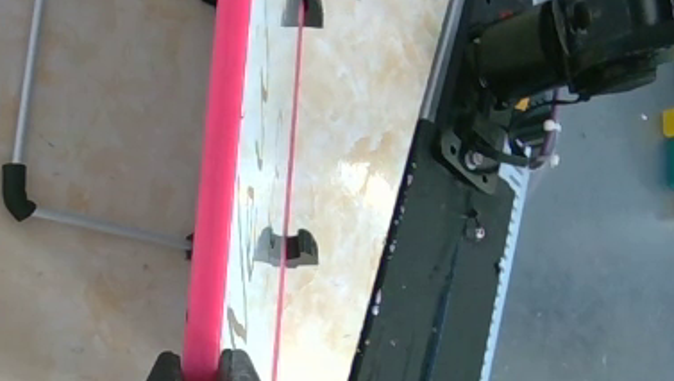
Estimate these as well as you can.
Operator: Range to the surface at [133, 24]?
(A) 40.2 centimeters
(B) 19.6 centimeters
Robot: A
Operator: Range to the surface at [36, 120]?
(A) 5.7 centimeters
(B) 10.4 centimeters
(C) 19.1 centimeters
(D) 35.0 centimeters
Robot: D
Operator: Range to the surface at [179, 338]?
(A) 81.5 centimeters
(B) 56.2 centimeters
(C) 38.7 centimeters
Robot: C
